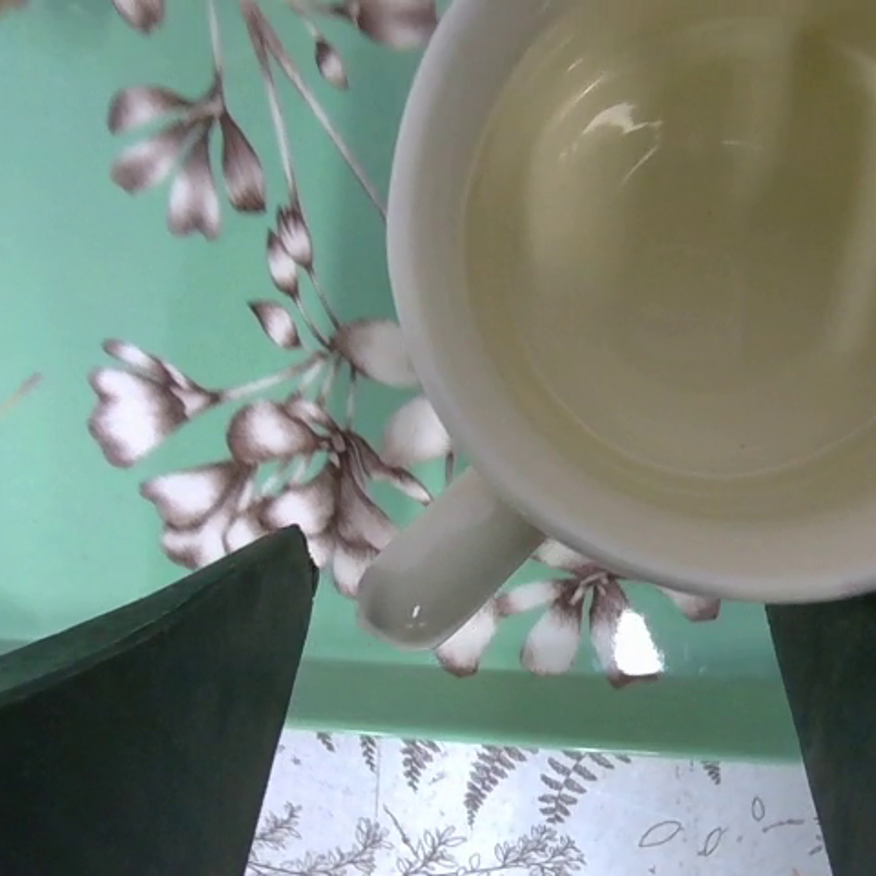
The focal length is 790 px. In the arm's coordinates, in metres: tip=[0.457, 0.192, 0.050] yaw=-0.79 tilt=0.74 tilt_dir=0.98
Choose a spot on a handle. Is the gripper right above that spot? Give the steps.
Handle: pixel (458, 552)
Going straight down, the gripper lands at: (565, 499)
Offset right in the image ≈ -0.004 m
Offset up in the image ≈ 0.009 m, after correcting for the viewing angle (in raw pixels, the point is below the landing spot)
Image right, in the arm's axes = (cos(yaw), sin(yaw)) = (cos(-0.79), sin(-0.79)) = (0.704, -0.710)
Image up, in the arm's axes = (-sin(yaw), cos(yaw)) = (0.710, 0.704)
Move = offset right × image right + offset up × image up = -0.004 × (0.704, -0.710) + 0.009 × (0.710, 0.704) = (0.004, 0.009) m
Goal = tip + move = (0.457, 0.192) + (0.004, 0.009) = (0.461, 0.201) m
Length of the move = √(0.004² + 0.009²) = 0.010 m
Lined up (within 0.02 m)? 0.010 < 0.02, so yes
